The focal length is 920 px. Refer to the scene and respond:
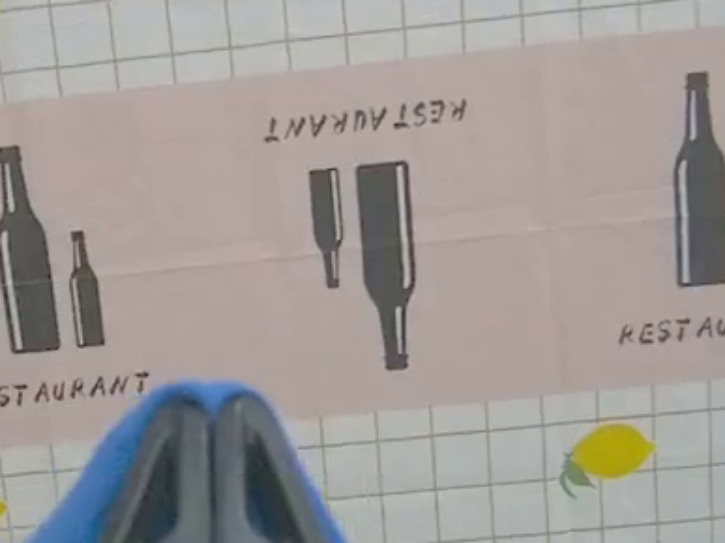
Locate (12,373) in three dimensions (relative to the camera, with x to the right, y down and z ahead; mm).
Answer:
(-281, 80, 704)

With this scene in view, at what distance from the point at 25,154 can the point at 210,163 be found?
0.475 ft

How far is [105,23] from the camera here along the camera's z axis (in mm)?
699

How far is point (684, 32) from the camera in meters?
0.777

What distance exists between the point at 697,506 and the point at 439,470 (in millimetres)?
213

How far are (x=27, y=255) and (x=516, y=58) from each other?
405 millimetres

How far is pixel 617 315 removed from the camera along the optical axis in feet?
2.568

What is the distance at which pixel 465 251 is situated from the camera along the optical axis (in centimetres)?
75.9

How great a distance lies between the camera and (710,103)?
2.573ft

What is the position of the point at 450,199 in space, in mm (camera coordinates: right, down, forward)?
(64, -55, 754)

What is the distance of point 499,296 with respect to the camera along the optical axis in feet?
2.515

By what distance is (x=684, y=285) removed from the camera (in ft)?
2.594

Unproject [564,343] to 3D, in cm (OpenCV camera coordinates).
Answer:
(15.6, 5.9, 77.8)

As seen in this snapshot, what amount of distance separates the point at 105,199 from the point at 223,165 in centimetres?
9.6

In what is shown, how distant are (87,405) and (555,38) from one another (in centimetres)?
46.0

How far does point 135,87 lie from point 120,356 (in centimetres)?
21.1

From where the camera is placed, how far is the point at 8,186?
27.28 inches

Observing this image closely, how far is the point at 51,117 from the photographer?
0.696 meters
